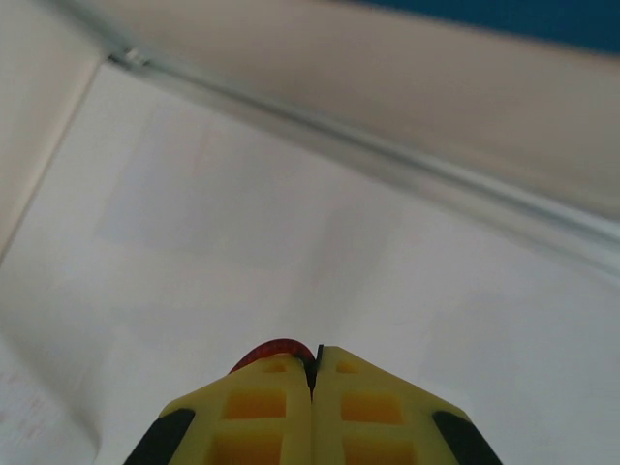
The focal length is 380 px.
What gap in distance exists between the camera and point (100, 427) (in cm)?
36.0

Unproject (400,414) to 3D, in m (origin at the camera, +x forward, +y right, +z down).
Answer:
(0.066, 0.016, 0.032)

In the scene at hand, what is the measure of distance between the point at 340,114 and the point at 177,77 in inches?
8.15

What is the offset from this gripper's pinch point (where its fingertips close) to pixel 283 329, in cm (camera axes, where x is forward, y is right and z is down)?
(20.9, -2.1, 4.4)

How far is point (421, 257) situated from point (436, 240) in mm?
15

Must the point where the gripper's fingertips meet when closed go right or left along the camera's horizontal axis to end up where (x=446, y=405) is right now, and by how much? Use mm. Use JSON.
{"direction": "right", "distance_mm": 23}

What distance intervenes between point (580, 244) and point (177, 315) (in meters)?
0.320

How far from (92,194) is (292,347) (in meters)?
0.420

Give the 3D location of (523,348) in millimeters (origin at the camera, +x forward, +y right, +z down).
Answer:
(234, 134, 72)

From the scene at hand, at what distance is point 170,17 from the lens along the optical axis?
0.336 m

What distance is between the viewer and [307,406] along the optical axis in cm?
6.6

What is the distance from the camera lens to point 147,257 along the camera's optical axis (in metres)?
0.376

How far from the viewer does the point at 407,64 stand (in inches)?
8.23

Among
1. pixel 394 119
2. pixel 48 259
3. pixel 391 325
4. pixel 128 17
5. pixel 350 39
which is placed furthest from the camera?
pixel 48 259

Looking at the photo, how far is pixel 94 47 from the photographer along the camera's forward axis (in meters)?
0.480

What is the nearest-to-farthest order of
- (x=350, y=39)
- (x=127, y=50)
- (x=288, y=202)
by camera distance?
(x=350, y=39), (x=288, y=202), (x=127, y=50)

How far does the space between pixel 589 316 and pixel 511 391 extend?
0.212 feet

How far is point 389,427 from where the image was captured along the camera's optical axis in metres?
0.060

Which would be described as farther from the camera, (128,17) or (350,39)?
(128,17)

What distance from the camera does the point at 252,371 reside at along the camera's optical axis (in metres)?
0.078

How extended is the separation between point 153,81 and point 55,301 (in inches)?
10.58

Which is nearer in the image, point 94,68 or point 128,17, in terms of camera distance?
point 128,17

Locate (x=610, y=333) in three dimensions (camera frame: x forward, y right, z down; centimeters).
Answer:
(21.8, 17.5, 5.9)

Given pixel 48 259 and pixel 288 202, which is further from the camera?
pixel 48 259

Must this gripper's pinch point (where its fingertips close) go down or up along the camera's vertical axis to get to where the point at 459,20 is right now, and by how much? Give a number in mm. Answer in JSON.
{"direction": "up", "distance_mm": 121}

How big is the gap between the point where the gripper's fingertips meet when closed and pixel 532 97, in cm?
16.7

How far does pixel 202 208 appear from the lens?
0.359 meters
